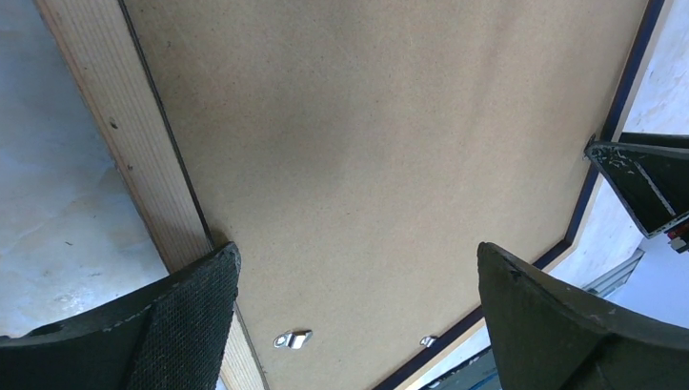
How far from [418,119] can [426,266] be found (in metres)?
0.10

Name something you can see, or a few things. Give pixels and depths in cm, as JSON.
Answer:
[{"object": "board", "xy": [376, 114], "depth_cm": 16.4}]

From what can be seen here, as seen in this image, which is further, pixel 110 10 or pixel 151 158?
pixel 151 158

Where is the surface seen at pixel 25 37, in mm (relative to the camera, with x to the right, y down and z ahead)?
(-76, -37, 100)

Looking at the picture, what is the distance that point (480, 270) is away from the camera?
0.14m

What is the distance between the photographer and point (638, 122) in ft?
1.30

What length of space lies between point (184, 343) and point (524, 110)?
0.21 meters

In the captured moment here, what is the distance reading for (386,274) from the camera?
8.86 inches

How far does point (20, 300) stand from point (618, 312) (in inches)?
6.40

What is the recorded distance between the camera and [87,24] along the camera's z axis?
9.4 centimetres

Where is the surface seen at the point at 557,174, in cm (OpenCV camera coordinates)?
(16.1, -1.5, 30.5)

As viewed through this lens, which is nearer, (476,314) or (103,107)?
(103,107)

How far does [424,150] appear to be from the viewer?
193 millimetres

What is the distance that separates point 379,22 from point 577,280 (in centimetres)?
54.3

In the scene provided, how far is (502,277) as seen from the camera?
120 mm

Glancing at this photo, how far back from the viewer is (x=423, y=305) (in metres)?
0.27

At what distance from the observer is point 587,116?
0.945 ft

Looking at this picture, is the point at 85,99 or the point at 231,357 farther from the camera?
the point at 231,357
